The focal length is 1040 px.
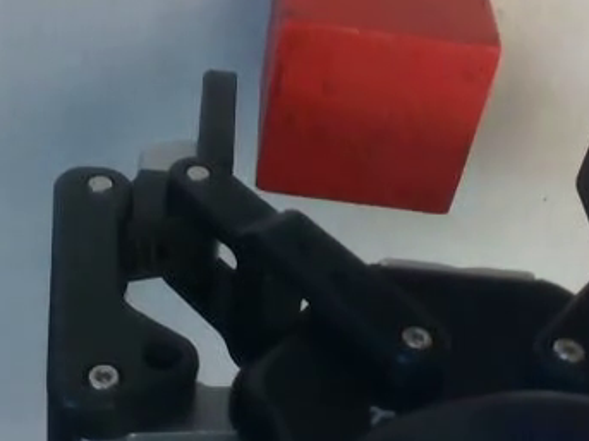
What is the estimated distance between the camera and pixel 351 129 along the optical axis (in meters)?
0.246

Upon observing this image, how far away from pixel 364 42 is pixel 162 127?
9.5cm

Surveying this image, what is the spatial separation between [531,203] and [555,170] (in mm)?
14

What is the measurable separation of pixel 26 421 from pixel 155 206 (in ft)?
0.800

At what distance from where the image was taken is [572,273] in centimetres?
34.5

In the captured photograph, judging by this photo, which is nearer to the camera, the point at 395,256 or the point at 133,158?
the point at 133,158

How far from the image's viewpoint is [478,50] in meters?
0.232

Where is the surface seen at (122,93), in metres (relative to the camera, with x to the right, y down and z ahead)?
(-0.049, -0.036, 0.301)

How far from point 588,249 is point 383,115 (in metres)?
0.124

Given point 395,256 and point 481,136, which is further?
point 395,256

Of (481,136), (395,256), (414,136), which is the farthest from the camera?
(395,256)

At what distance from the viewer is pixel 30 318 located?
36.4 cm

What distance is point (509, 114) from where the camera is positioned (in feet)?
0.992

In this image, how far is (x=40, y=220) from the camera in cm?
33.4

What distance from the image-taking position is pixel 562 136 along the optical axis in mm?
308

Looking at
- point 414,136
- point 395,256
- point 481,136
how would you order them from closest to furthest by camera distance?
point 414,136, point 481,136, point 395,256

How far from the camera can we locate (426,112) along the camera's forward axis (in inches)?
9.52

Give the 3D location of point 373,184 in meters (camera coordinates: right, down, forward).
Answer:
(0.019, -0.009, 0.257)

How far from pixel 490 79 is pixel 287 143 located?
0.049m

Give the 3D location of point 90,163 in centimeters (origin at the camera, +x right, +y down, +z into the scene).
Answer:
(-6.2, -1.7, 31.8)

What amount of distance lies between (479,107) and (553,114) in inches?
2.74

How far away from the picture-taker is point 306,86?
0.238 meters
